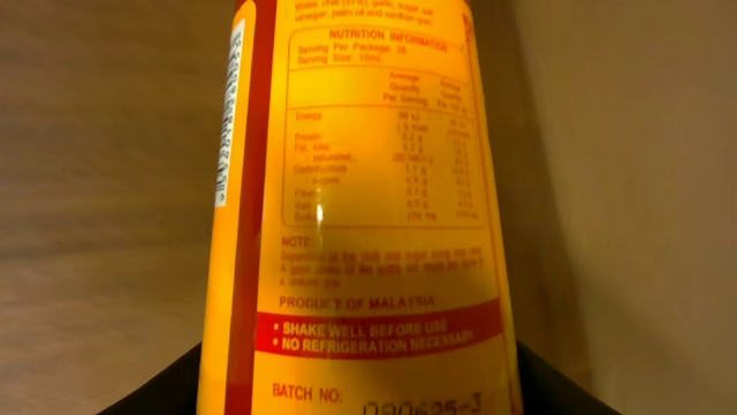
measured distance the spot at pixel (81, 47) to the spot at pixel (111, 311) (centimetres) = 11
depth at the spot at pixel (111, 311) (centimetres) = 15
depth to the spot at pixel (81, 47) (centimetres) = 15
the spot at pixel (232, 189) camera range (centimetres) = 7
the spot at pixel (670, 393) depth (centimetres) = 27
